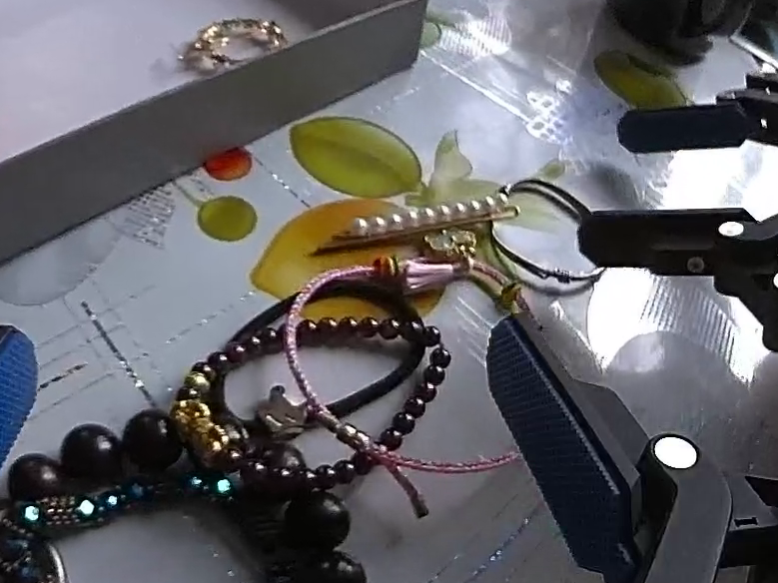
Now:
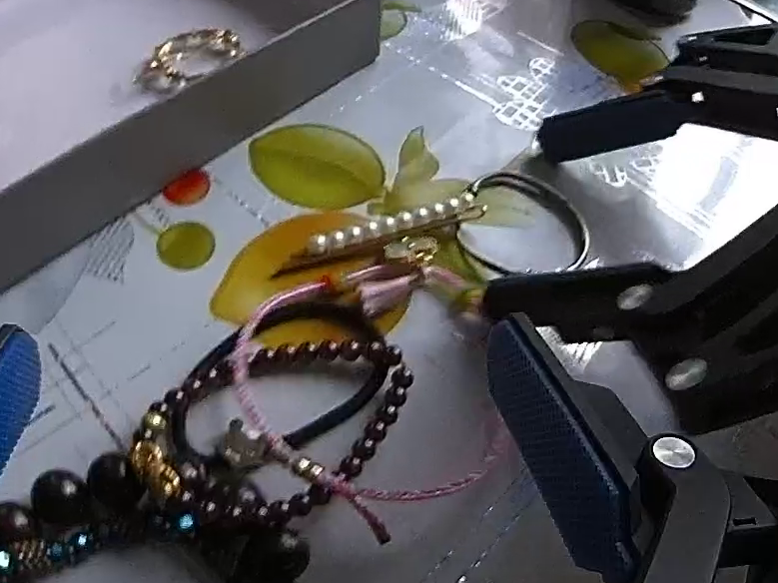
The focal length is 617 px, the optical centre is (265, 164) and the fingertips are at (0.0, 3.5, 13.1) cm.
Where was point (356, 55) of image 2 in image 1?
[395, 58]
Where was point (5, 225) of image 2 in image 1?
[39, 182]
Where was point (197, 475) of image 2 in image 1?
[240, 437]
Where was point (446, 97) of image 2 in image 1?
[478, 106]
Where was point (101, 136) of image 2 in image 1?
[141, 106]
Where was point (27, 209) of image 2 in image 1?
[63, 169]
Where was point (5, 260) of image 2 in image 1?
[38, 216]
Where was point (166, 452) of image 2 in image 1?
[210, 412]
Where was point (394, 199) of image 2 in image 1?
[431, 193]
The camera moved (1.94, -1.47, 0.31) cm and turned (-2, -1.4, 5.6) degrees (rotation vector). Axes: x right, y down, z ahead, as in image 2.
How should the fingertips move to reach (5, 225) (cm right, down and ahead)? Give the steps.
Match in image 1: (39, 182)
Lens distortion: too large to triangulate
Estimated depth ~ 16.7 cm
Right of the camera ~ -7.5 cm
Down from the camera ~ 1.7 cm
From the fingertips = (right, down, depth) - fingertips = (-7.5, 1.7, 16.7) - (0.0, 3.5, 13.1) = (-7.5, -1.8, 3.6) cm
Between the fingers? no
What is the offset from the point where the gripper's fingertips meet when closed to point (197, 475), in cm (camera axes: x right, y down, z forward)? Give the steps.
Match in image 1: (240, 437)
Lens distortion: too large to triangulate
Estimated depth ~ 13.1 cm
Right of the camera ~ -1.6 cm
Down from the camera ~ 7.3 cm
From the fingertips = (right, down, depth) - fingertips = (-1.6, 7.3, 13.1) - (0.0, 3.5, 13.1) = (-1.6, 3.8, 0.0) cm
Between the fingers? no
